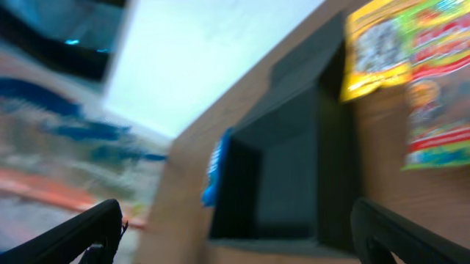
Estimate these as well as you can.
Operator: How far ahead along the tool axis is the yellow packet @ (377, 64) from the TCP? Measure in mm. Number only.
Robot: 223
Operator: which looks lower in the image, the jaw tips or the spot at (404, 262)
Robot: the spot at (404, 262)
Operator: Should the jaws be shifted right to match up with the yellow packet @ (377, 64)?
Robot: yes
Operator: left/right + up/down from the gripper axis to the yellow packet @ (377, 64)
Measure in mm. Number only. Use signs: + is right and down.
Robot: 174, -25
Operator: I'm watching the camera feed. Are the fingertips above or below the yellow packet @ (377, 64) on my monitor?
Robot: below
